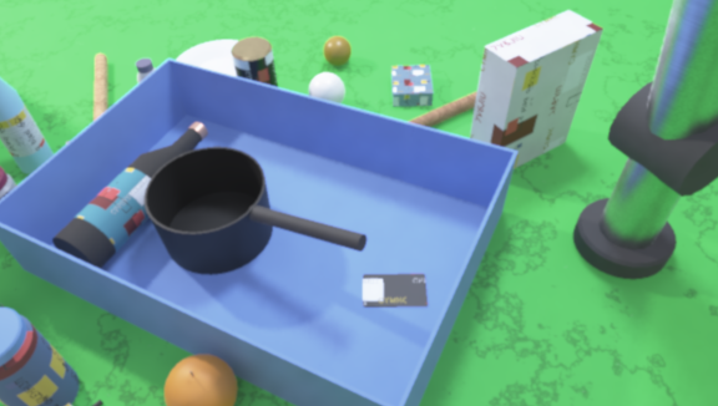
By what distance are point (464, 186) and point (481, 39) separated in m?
0.462

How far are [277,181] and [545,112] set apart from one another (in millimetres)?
426

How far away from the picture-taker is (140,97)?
906mm

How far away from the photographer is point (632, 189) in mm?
691

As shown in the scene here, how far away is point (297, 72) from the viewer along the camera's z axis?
111.4 centimetres

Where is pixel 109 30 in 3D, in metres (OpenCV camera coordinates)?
(-0.575, -0.396, 1.257)

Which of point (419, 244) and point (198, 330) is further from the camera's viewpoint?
point (419, 244)

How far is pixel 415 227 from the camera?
82.7 centimetres

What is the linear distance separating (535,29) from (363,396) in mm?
563

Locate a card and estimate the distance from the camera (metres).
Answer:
(394, 290), 0.750 metres

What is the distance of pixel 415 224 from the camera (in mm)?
830

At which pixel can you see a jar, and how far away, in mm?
(15, 364), 549 mm

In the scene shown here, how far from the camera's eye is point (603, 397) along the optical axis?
25.52 inches

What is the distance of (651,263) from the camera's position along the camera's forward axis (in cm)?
73.5

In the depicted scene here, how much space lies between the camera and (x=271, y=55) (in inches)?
38.62

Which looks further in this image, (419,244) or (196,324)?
(419,244)

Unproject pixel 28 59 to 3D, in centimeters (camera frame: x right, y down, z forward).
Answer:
(-72.7, -31.6, 118.8)

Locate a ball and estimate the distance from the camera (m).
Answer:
(337,50), 1.082 m

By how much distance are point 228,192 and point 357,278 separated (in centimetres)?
26.6
